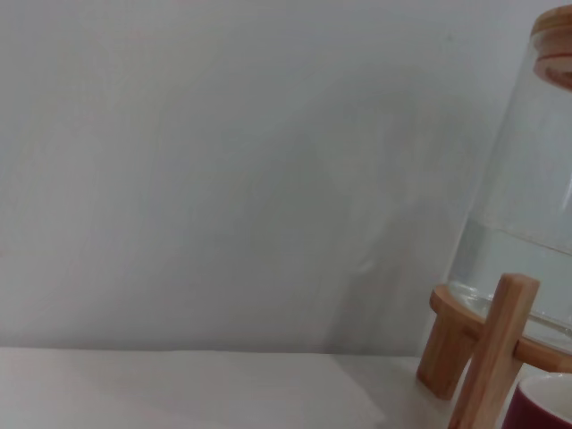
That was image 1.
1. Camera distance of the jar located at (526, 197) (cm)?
Approx. 39.3 centimeters.
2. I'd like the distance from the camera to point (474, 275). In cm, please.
Approx. 38.4 centimeters.
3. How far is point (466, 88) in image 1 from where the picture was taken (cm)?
Approx. 51.3 centimeters.
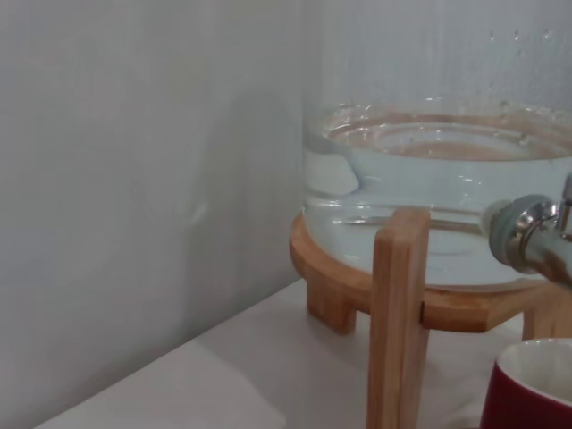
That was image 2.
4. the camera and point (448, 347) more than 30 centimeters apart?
Yes.
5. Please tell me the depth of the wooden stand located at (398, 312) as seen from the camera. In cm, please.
Approx. 21.1 centimeters.
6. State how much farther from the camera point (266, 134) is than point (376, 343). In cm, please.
Approx. 17.6 centimeters.
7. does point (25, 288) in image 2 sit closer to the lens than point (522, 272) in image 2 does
No.
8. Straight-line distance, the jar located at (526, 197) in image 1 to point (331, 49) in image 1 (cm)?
Approx. 18.5 centimeters.
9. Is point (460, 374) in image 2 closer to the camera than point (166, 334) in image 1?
Yes.
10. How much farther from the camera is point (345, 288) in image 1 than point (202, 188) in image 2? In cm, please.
14.5 centimeters.
